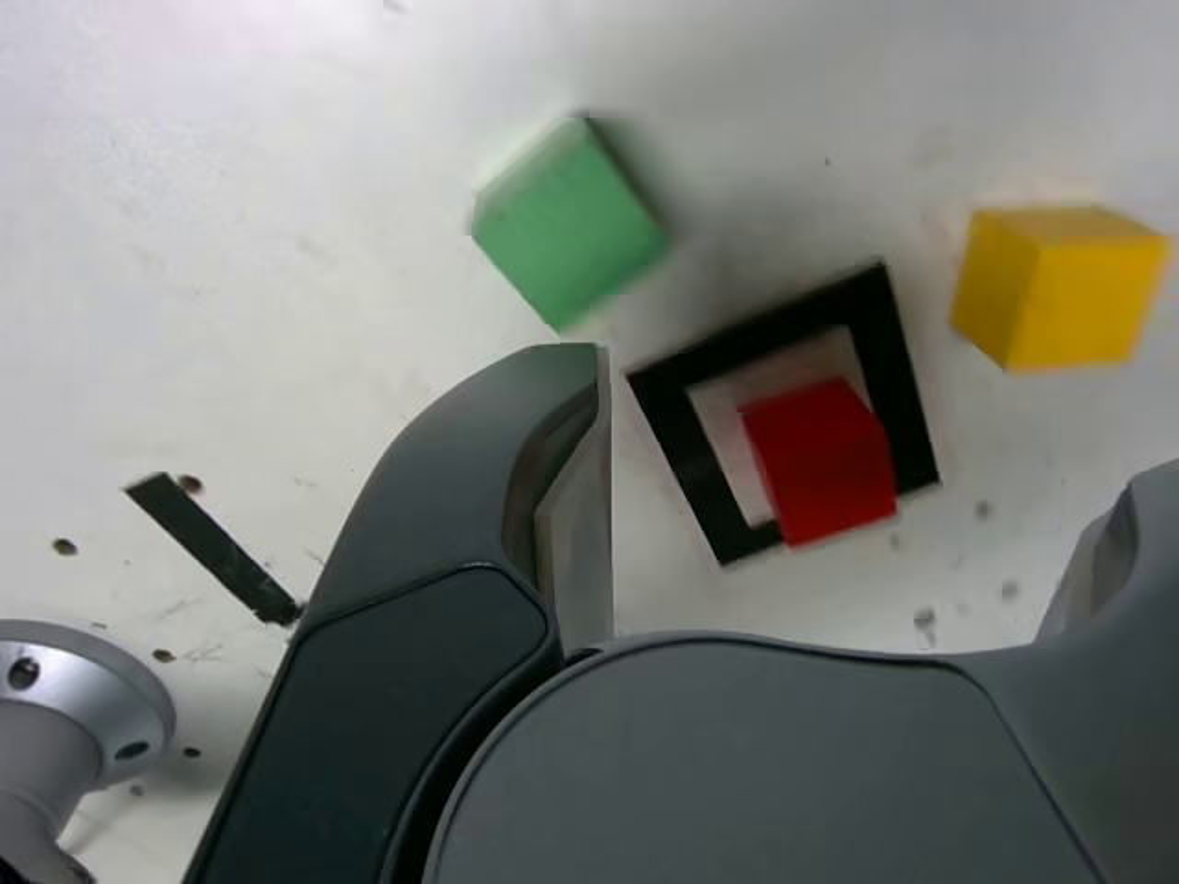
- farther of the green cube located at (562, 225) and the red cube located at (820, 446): The red cube.
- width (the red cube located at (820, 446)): 4.2cm.
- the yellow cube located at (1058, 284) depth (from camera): 20.4cm.
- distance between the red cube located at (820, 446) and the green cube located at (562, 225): 11.2cm.
